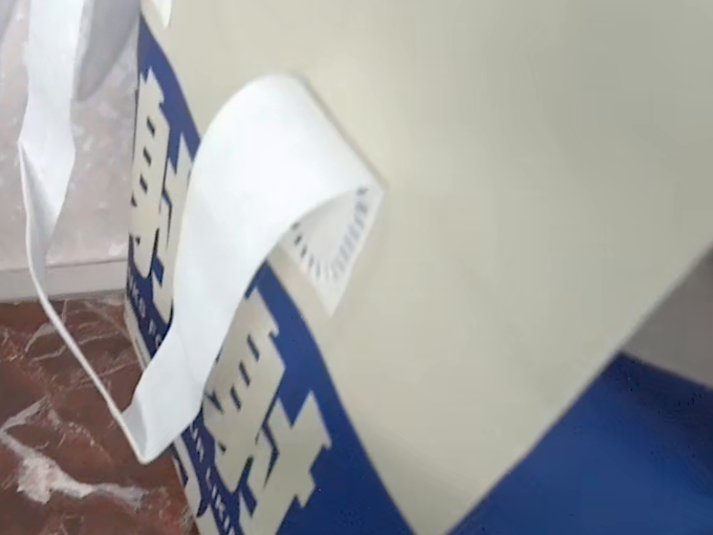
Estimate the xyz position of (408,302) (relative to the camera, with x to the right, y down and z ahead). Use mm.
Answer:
(6, 6, 116)

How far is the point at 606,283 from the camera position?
0.291 ft

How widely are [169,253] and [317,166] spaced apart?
0.109 meters

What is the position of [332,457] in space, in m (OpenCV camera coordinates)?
(-0.005, 0.035, 0.142)

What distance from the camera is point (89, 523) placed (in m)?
0.298

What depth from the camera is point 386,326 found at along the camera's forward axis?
0.399 feet

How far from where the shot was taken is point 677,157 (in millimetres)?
82

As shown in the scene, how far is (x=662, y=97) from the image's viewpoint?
3.26 inches

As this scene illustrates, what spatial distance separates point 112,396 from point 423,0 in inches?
10.98

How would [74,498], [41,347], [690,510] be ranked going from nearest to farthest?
[690,510]
[74,498]
[41,347]

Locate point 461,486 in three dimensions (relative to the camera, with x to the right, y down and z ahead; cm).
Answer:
(1.5, 3.1, 11.3)

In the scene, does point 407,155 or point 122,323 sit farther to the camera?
point 122,323

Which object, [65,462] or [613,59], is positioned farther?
[65,462]

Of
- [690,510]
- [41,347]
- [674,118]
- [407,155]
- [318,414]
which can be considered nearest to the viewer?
[674,118]

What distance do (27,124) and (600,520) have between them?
191 mm

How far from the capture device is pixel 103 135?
1.157 feet

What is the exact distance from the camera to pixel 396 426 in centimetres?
12.3

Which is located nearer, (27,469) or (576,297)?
(576,297)

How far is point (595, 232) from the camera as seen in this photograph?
0.089m

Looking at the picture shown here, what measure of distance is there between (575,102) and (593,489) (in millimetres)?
126

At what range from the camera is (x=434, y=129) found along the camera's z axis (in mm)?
107
